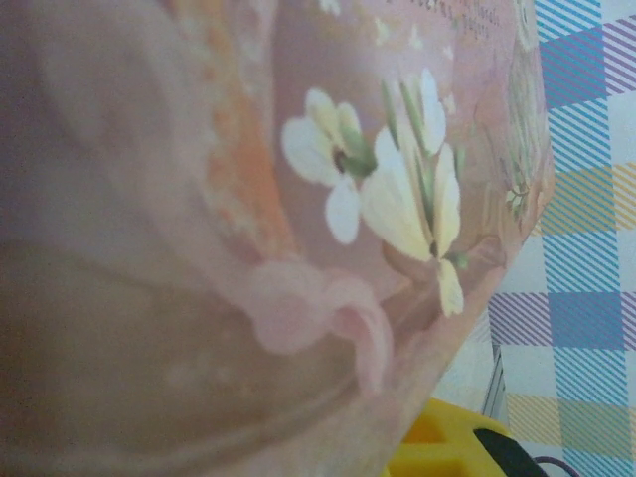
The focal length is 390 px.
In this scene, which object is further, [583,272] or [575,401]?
[575,401]

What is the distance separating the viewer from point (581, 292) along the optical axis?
1.829ft

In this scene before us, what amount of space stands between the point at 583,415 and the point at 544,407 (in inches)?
2.06

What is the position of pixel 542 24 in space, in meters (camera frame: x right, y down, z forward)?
(0.306, -0.287, 0.513)

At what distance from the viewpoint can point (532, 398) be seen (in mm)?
626

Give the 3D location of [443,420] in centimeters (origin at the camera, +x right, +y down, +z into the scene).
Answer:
(2.2, 3.0, 6.5)

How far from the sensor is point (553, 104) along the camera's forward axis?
0.527 meters

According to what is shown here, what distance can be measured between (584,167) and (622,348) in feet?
0.861

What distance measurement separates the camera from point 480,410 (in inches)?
19.00

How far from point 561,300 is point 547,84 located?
30.9cm

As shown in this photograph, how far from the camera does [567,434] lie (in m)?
0.609

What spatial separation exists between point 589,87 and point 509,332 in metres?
0.369

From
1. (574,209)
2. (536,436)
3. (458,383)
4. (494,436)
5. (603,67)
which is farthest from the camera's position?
(536,436)

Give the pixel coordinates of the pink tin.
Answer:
(248, 200)

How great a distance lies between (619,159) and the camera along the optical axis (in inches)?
19.79

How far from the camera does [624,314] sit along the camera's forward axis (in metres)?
0.537

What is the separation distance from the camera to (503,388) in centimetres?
63.2

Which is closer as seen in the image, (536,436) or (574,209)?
(574,209)
